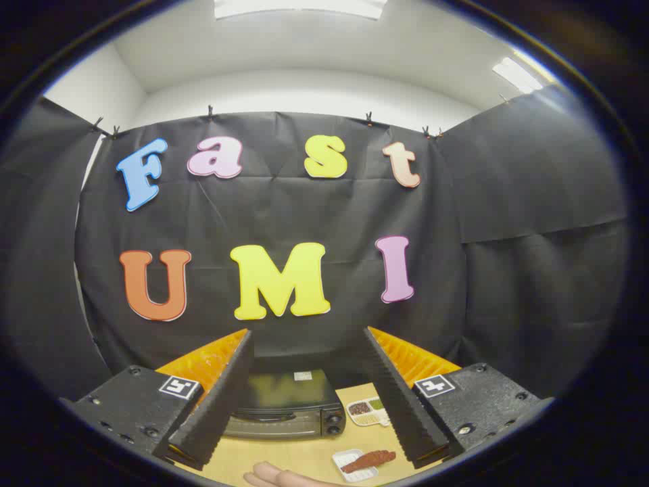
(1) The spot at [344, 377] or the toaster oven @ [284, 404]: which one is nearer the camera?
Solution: Weighing the spot at [344, 377] against the toaster oven @ [284, 404] for camera distance, the nearer is the toaster oven @ [284, 404].
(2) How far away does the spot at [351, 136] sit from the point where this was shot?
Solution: From where the picture was taken, the spot at [351, 136] is about 37.6in away.
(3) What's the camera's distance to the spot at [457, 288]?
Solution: The spot at [457, 288] has a depth from the camera of 36.4in.
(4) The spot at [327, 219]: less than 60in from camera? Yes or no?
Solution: yes
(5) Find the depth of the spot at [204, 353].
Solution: The camera sees the spot at [204, 353] at a depth of 3.7in.
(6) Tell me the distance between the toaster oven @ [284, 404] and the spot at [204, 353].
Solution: The 3D distance between the toaster oven @ [284, 404] and the spot at [204, 353] comes to 20.8in.
